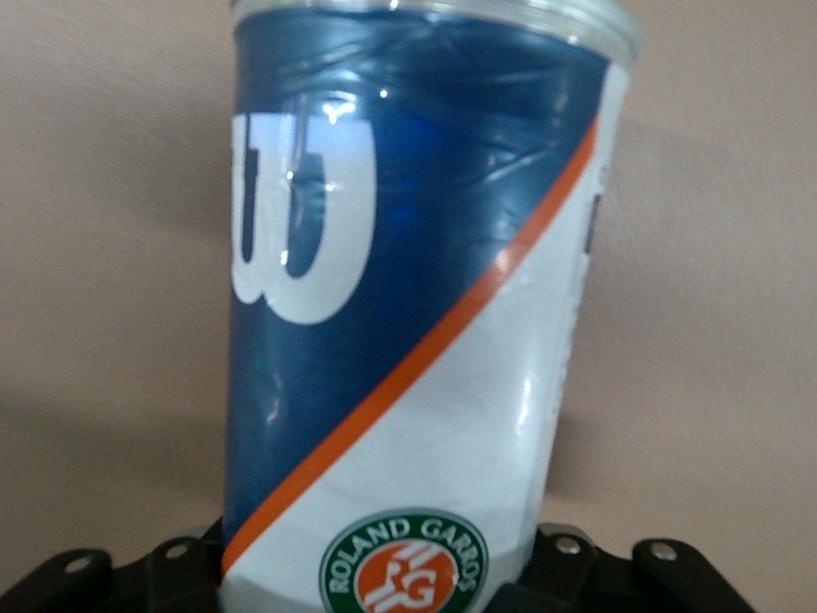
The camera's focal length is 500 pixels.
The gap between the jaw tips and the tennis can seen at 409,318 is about 101 mm.
